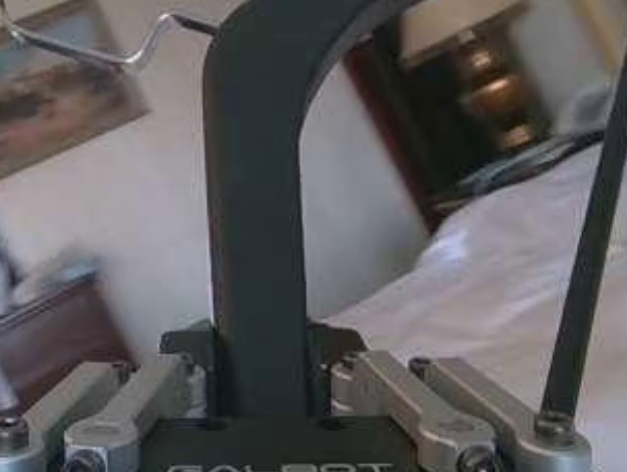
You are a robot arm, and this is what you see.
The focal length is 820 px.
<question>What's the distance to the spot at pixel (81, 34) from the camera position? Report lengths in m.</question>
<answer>Estimated at 3.54 meters.</answer>
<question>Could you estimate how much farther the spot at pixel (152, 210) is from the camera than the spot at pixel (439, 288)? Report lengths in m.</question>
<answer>Around 2.03 meters deeper.</answer>
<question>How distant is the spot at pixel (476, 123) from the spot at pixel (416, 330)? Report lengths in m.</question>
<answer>2.63 meters or so.</answer>
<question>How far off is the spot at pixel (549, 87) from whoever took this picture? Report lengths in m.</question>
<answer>Approximately 2.88 meters.</answer>
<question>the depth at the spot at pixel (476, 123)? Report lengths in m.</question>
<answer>Roughly 3.85 meters.</answer>
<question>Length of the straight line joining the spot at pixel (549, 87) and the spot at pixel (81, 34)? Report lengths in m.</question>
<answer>2.00 meters or so.</answer>
